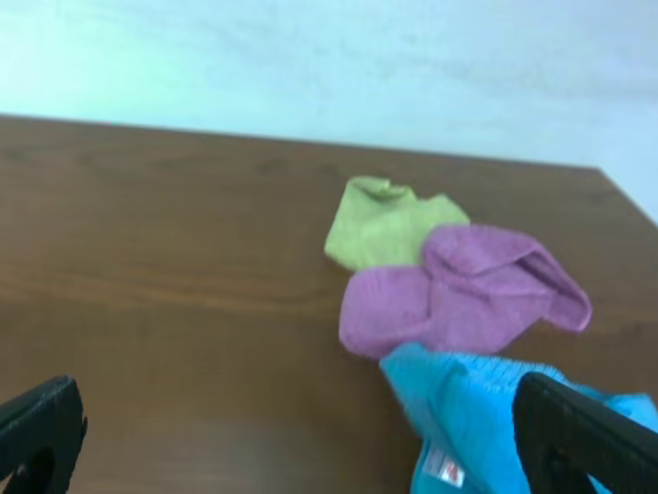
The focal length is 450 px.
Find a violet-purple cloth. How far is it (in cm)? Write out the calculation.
Location: (457, 303)
Endpoints: (344, 294), (575, 285)
Size in pixels = sqrt((575 - 344)^2 + (294 - 285)^2) = 231 px
Real size: about 22.5 cm
Depth = focal length * real size / size in pixels = 450 * 22.5 / 231 = 43.8 cm
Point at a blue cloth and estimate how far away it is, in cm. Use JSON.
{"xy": [454, 389], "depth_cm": 29.9}
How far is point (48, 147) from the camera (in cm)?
60.0
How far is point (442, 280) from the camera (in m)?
0.412
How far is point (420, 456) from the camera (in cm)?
33.2
